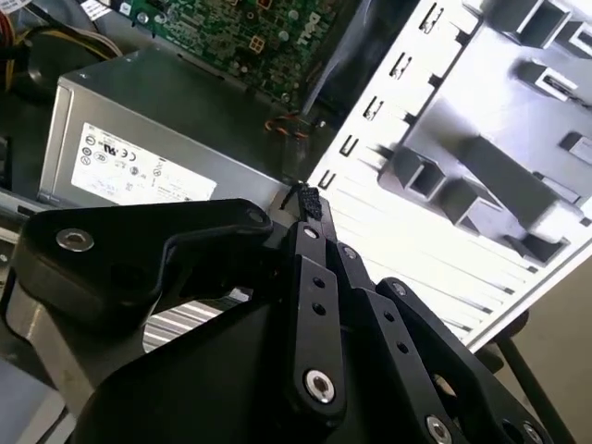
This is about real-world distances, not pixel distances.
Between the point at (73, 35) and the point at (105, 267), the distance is 32.8 centimetres.
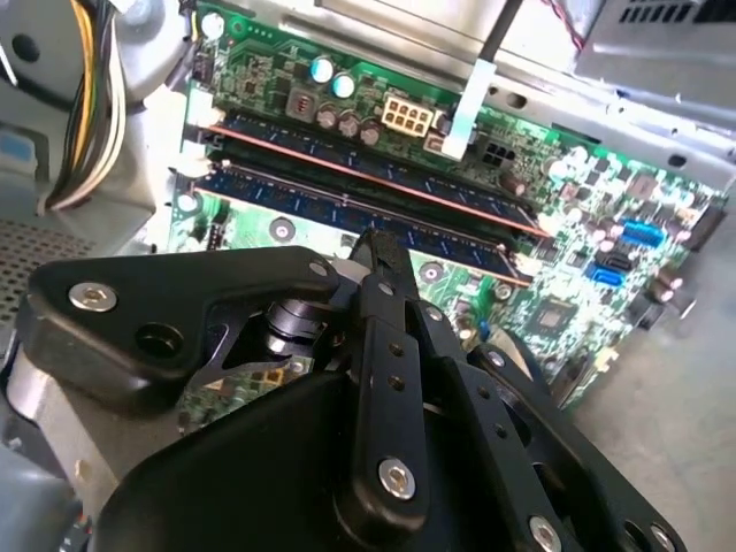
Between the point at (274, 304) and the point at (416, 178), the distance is 10.0 centimetres.
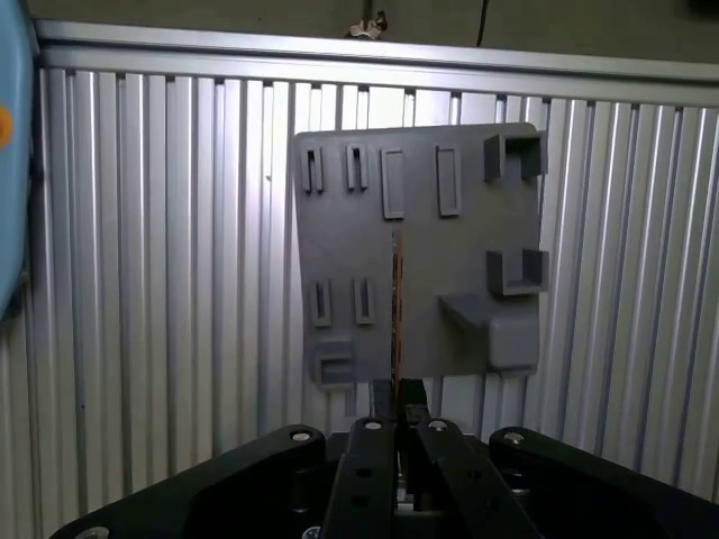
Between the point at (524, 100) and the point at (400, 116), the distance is 10.8 centimetres.
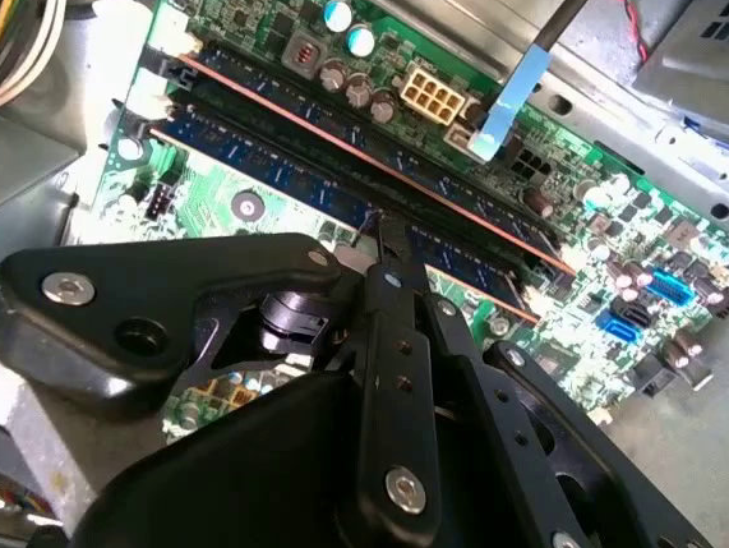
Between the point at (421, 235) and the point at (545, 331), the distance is 8.3 centimetres.
